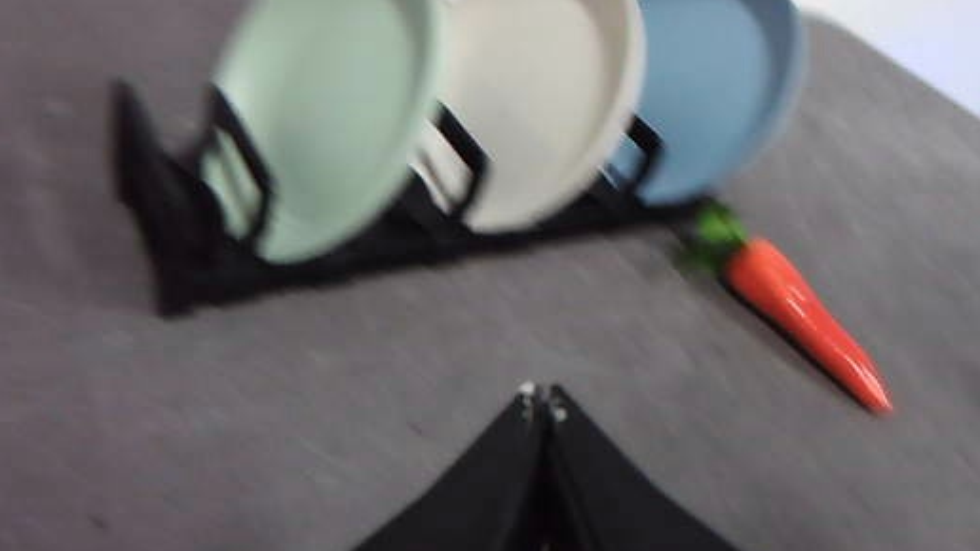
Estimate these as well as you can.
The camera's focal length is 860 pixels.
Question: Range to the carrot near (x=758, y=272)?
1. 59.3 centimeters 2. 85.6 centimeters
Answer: 1

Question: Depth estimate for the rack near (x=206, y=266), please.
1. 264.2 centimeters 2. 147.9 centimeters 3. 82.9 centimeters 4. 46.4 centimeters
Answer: 4

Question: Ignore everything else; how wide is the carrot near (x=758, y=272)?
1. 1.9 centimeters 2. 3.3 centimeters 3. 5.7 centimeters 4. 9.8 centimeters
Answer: 2

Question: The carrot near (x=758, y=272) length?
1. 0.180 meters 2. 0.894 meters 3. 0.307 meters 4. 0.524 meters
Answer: 1

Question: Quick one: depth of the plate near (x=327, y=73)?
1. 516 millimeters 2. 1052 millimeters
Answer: 1

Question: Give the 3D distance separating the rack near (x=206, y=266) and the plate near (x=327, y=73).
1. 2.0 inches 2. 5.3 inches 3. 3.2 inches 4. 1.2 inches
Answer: 2

